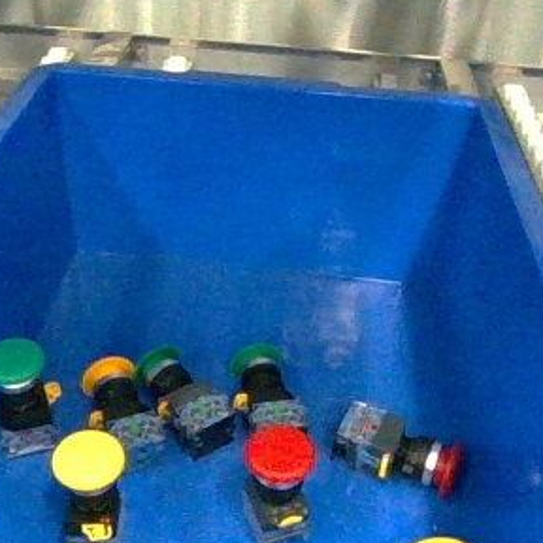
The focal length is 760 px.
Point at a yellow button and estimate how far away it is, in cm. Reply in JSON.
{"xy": [89, 460], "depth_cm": 41.6}
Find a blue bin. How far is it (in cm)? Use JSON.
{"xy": [131, 212], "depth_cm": 67.3}
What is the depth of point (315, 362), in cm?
59.3
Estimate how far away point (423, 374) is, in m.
0.580
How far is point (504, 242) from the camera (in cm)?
47.5
